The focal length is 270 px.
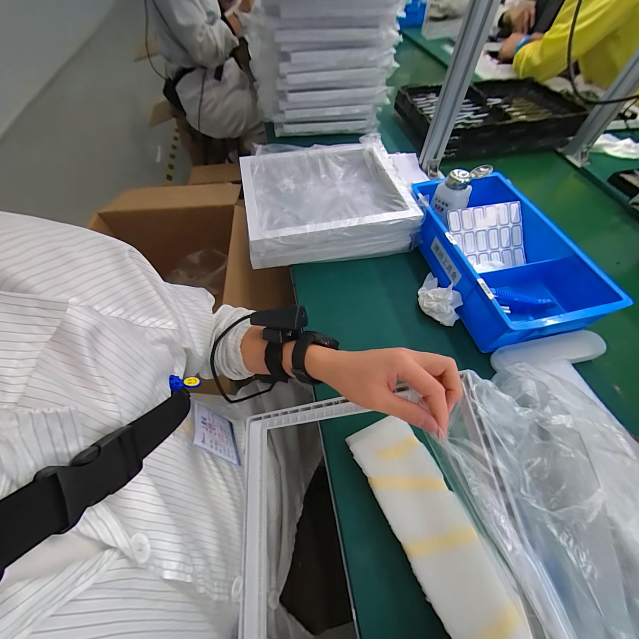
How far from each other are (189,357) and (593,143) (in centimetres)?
106.2

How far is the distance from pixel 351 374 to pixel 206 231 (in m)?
0.792

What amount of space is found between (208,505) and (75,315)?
0.230 metres

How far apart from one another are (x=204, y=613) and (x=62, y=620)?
0.486 ft

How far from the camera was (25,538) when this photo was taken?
14.2 centimetres

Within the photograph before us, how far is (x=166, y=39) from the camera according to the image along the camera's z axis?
1223 millimetres

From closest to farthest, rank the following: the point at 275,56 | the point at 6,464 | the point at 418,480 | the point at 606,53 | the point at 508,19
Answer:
the point at 6,464 < the point at 418,480 < the point at 275,56 < the point at 606,53 < the point at 508,19

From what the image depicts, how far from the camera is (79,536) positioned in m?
0.166

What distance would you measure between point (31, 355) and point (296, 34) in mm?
822

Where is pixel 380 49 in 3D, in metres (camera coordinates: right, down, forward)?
(0.143, -0.635, 0.639)

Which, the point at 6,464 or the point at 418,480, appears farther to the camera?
the point at 418,480

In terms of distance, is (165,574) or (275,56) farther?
(275,56)

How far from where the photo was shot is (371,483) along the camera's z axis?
1.026ft

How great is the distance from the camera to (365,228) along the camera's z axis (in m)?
0.487

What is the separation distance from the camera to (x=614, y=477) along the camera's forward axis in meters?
0.265

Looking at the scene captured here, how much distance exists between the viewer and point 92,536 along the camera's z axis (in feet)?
0.561

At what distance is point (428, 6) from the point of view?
1.412 m

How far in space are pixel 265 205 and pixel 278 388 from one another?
36.8 centimetres

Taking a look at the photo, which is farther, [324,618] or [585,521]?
[324,618]

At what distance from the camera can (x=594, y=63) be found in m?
0.879

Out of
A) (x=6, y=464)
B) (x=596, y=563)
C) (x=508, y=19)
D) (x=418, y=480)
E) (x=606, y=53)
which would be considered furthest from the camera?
(x=508, y=19)

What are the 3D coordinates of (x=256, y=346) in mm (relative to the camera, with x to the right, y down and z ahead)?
(-85, 36, 365)

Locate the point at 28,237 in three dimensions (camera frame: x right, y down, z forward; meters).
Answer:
(-0.209, -0.059, 0.195)
